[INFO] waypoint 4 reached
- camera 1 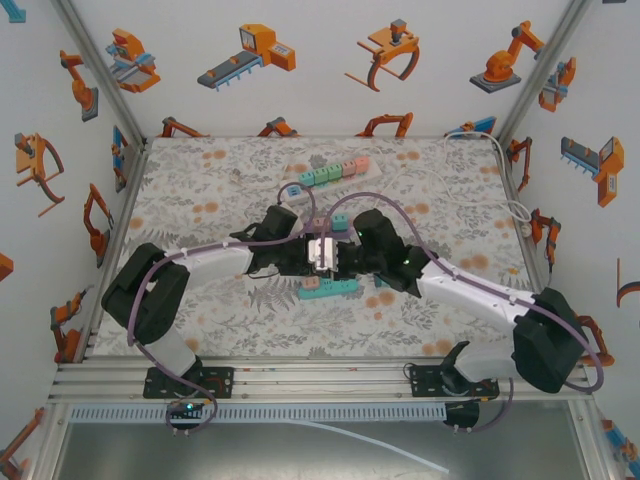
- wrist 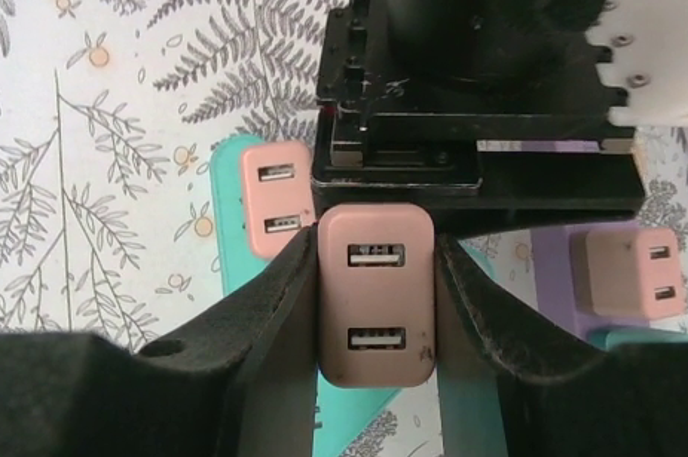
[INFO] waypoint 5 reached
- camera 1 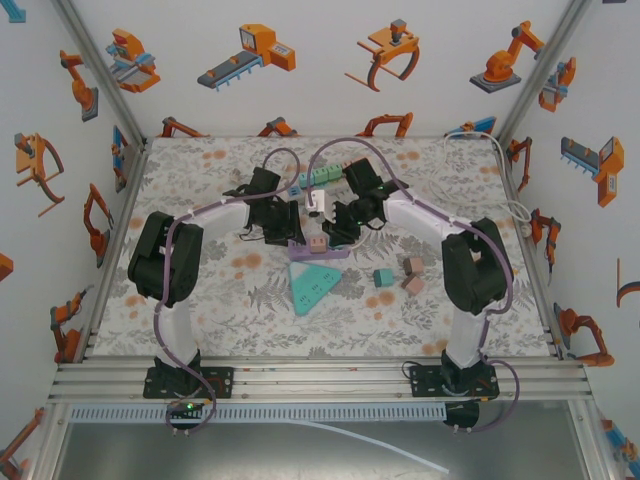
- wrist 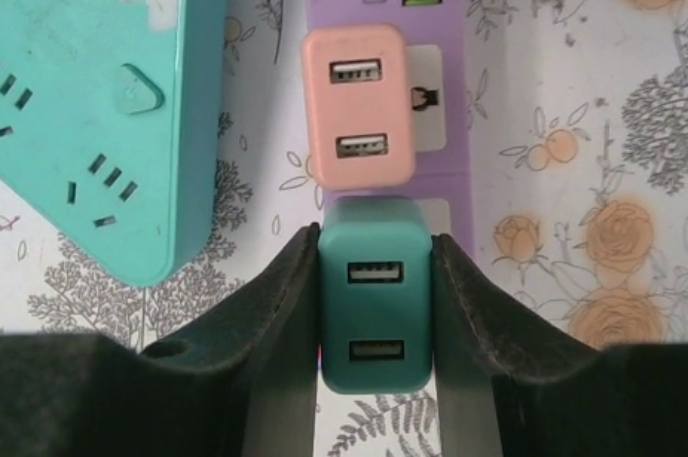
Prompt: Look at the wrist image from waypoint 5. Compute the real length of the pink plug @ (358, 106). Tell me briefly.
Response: My estimate is 3.9 centimetres.

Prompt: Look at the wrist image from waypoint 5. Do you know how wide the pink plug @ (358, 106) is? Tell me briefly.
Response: Somewhere near 2.5 centimetres.

